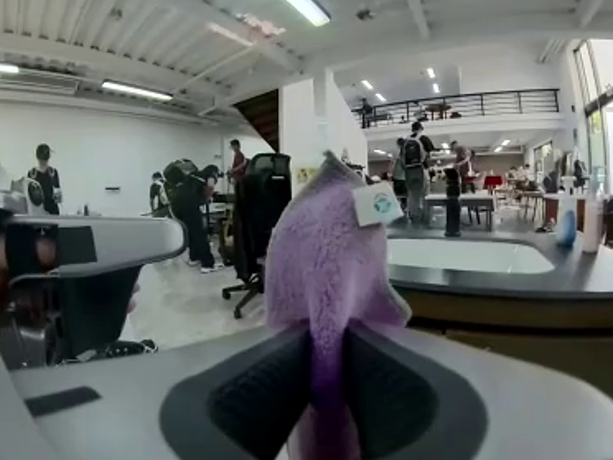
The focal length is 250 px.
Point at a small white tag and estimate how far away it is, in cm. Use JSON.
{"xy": [376, 201], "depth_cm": 11.3}
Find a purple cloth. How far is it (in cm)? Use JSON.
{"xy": [328, 272], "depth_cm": 10.2}
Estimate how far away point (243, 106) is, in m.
4.698
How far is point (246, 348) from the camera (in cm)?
7.2
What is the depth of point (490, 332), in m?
0.338
